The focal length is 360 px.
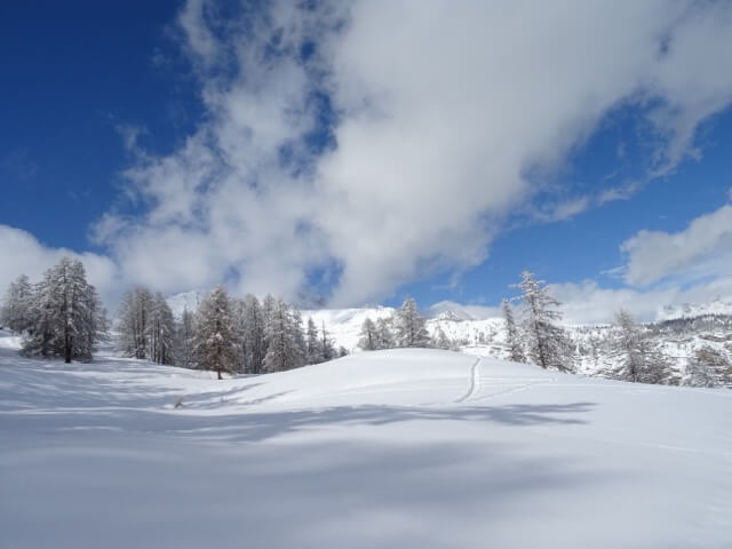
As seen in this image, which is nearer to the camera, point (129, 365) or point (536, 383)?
point (536, 383)

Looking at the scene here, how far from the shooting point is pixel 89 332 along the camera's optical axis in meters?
34.8

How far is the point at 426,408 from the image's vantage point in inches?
328

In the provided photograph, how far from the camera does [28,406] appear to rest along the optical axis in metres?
11.6

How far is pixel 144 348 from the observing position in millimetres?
46344

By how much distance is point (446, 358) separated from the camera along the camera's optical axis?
19.5 m

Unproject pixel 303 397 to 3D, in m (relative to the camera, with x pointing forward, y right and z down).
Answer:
(14.84, -2.60, 5.13)

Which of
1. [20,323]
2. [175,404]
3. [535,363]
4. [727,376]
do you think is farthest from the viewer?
[20,323]

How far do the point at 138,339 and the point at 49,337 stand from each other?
579 inches

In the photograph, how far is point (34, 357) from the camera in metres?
31.4

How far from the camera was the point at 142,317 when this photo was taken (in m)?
46.8

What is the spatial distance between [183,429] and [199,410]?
7.55m

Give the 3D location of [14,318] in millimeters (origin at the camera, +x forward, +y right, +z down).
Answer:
(50969, -50407, 6311)

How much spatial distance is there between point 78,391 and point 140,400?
318cm

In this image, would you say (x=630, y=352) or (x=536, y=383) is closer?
(x=536, y=383)

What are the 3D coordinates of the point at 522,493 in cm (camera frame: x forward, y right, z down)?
(314, 138, 194)

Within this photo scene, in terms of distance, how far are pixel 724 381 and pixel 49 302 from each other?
211 ft

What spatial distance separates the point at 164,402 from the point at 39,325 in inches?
948

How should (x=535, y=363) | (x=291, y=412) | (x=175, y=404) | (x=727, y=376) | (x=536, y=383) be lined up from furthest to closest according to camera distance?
1. (x=727, y=376)
2. (x=535, y=363)
3. (x=175, y=404)
4. (x=536, y=383)
5. (x=291, y=412)

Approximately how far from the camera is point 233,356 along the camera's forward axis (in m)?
35.6

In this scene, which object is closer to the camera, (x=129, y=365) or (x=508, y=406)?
(x=508, y=406)

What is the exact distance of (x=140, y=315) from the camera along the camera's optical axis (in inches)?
1843

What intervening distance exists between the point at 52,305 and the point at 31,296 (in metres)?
8.07
